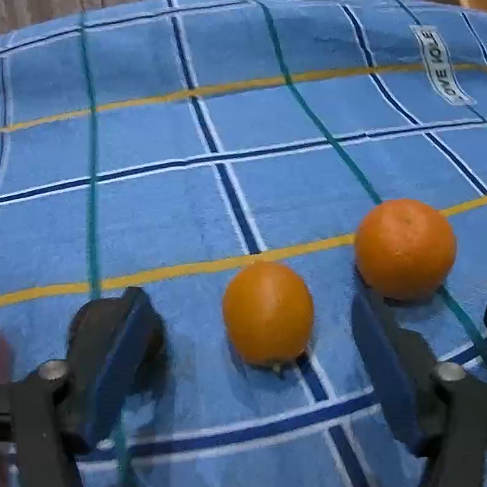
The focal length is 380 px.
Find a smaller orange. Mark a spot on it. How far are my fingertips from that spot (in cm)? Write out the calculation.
Where the fingertips would meet: at (247, 295), depth ≈ 13.1 cm
Smaller orange: at (267, 304), depth ≈ 13.0 cm
Forward = object depth − fingertip depth = 13.0 − 13.1 = -0.1 cm
Right of the fingertips ≈ 0.7 cm
Down from the fingertips ≈ 0.3 cm
Total distance = √(forward² + right² + down²) = √((-0.1)² + 0.7² + 0.3²) = 0.8 cm
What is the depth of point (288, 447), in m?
0.114
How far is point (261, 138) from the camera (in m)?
0.248
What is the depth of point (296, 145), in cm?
24.3
